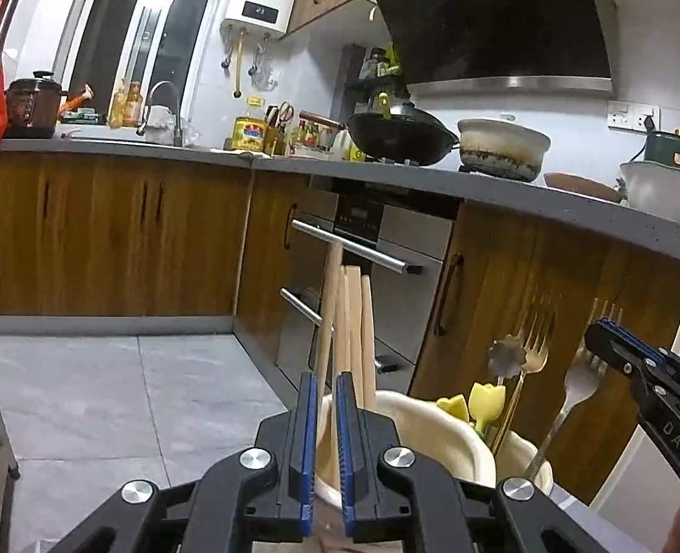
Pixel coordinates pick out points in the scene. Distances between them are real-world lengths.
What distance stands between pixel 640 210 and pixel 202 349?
1.516m

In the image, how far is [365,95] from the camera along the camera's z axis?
5.756ft

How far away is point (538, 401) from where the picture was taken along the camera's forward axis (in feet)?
1.614

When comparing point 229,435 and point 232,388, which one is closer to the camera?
point 229,435

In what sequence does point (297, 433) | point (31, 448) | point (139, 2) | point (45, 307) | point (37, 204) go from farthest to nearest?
point (139, 2), point (45, 307), point (37, 204), point (31, 448), point (297, 433)

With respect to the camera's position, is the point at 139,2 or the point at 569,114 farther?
the point at 139,2

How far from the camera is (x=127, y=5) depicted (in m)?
1.460

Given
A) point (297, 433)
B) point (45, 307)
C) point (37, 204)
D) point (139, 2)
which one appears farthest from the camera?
point (139, 2)

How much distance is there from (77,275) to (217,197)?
2.151 ft

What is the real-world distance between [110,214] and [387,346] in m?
1.133

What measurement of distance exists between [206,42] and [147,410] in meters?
1.842

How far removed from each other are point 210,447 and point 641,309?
103.9cm

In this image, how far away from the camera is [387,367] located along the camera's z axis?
0.755 meters

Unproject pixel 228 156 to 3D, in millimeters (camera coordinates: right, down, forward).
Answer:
(-437, -480, 1407)

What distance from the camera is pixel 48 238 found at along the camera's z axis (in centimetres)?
111.8

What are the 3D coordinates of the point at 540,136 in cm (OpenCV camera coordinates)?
(48.2, -33.8, 77.5)

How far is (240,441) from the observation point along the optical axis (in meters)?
0.999

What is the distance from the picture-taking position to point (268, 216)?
136.1 centimetres

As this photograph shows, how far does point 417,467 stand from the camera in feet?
0.245

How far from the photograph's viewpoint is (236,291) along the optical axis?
1.622m

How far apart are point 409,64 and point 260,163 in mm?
738

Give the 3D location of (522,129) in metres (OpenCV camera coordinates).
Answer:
(0.428, -0.347, 0.768)

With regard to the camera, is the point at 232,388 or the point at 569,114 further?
the point at 232,388
